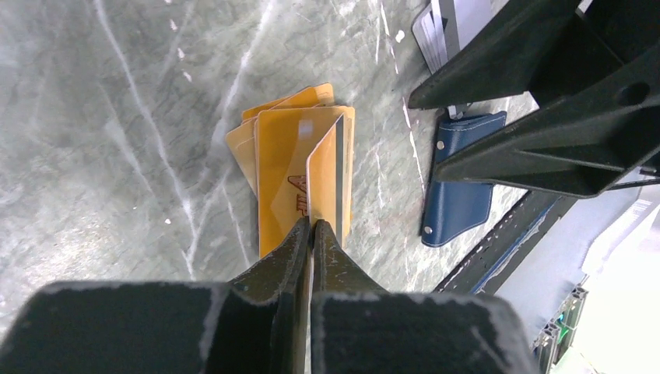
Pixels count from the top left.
Prompt: Distance from pixel (486, 301) to pixel (468, 86) in millimeters? Leave out the unit.
Response: 183

Prompt: How far off is pixel (626, 167) from whoever took this picture in millimeters? Leave out the unit.
Response: 148

Prompt: From the viewpoint of this shot, is pixel (53, 263) under 70 mm away? True or false?
Response: false

Prompt: how far away is pixel (468, 86) from the camera in this shot
Measure in millimeters. Leave out the unit.
Response: 190

Prompt: Where along the depth axis is pixel (486, 301), counting from the camera in millimeters? Leave out the unit.
Response: 33

Prompt: which is deeper pixel (35, 29) or pixel (363, 123)
Response: pixel (363, 123)

Prompt: How far is pixel (53, 263) from pixel (440, 178) in millimeters? Leave out the unit.
Response: 178

Prompt: Let me check the distance from pixel (626, 167) to pixel (35, 29). Measure in millimeters. Leave out the unit.
Response: 236

